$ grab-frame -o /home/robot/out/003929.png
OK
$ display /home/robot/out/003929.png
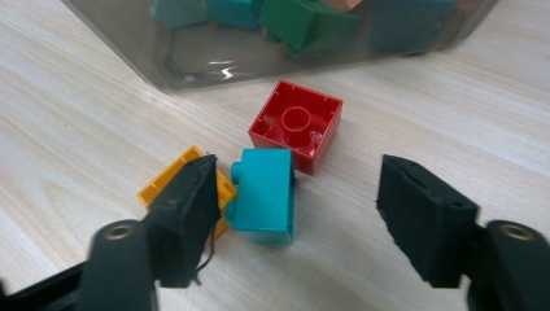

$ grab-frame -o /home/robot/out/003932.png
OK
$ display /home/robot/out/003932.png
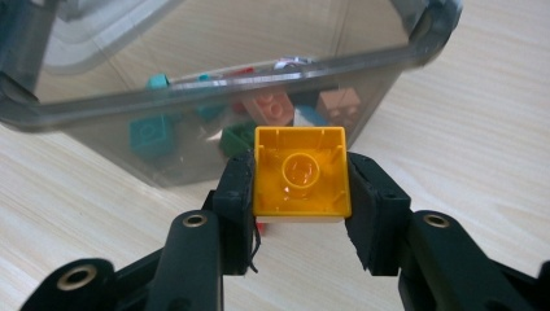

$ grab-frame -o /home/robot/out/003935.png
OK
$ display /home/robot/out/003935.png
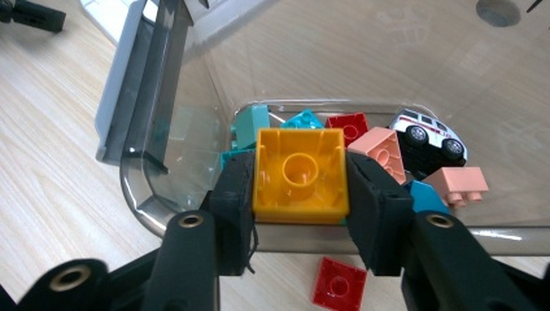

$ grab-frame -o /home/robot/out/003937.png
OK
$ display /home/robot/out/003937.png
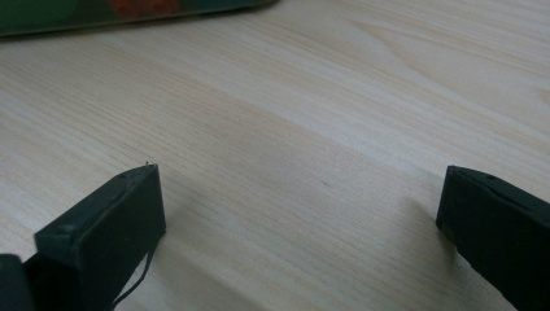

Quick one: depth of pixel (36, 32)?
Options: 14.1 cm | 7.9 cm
14.1 cm
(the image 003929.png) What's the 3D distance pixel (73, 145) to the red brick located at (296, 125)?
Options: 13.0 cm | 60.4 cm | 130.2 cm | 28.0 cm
13.0 cm
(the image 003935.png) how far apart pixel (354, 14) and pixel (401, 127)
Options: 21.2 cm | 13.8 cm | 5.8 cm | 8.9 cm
8.9 cm
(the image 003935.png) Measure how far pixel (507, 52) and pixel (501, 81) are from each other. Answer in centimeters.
2.0 cm
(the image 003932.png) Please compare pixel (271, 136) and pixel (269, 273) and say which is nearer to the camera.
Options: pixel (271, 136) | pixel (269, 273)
pixel (271, 136)
